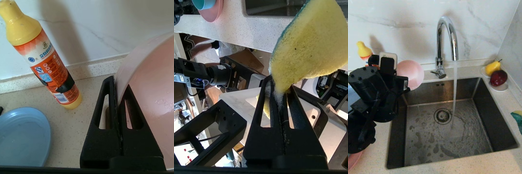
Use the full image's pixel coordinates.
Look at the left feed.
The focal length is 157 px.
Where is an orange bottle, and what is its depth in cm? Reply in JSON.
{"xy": [45, 60], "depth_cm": 27.4}
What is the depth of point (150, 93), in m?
0.180
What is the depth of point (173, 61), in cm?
16.2
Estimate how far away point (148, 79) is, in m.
0.172
